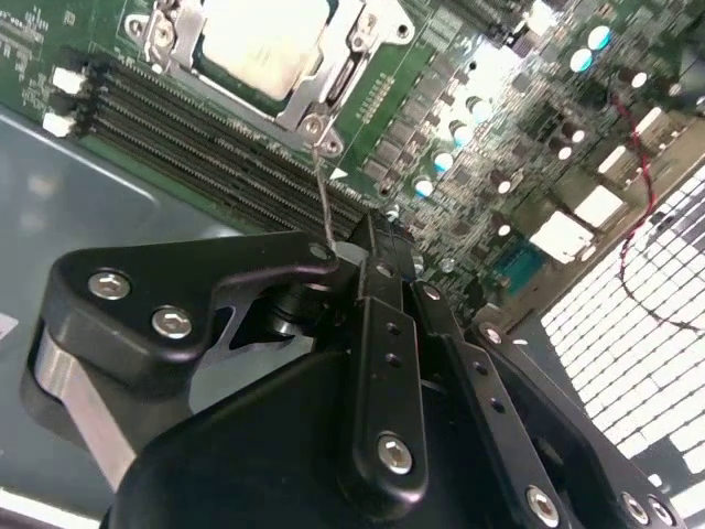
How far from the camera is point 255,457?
6.0cm

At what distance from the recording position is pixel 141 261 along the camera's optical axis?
0.255ft

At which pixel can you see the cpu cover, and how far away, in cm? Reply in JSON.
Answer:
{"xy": [325, 83], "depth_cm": 18.0}

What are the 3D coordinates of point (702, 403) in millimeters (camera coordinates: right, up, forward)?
(99, -40, 122)

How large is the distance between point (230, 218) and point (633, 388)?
0.183 metres

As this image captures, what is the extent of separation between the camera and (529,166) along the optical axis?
0.200 metres

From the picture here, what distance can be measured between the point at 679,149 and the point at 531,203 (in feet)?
0.192

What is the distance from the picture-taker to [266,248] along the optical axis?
0.328 feet

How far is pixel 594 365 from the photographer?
0.160 m

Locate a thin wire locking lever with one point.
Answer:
(322, 187)

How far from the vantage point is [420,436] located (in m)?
0.067

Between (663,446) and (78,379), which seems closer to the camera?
(78,379)

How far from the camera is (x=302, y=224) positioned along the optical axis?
0.219 metres

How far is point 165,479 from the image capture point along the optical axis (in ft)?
0.171

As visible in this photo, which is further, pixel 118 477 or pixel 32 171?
pixel 32 171

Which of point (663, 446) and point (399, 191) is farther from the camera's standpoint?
point (399, 191)

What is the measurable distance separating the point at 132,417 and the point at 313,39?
15.5 cm

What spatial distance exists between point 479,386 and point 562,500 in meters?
0.023

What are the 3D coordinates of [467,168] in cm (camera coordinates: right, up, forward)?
(5.4, 4.4, 20.2)
